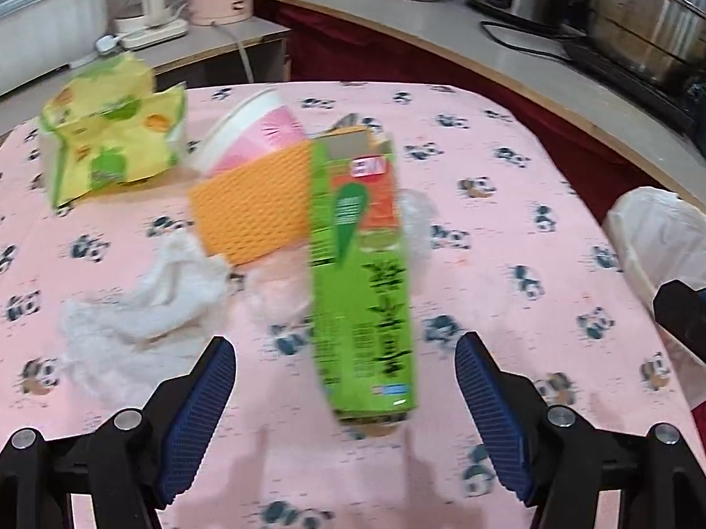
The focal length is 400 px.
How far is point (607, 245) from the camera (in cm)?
30.1
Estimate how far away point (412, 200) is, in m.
0.25
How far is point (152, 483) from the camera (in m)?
0.06
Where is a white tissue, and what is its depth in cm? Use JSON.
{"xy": [143, 337], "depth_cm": 19.3}
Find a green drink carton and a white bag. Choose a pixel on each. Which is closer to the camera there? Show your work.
Green drink carton: pixel (357, 250), depth ≈ 21.8 cm
White bag: pixel (663, 239), depth ≈ 38.9 cm
Comparison: 21.8 < 38.9
Closer: green drink carton
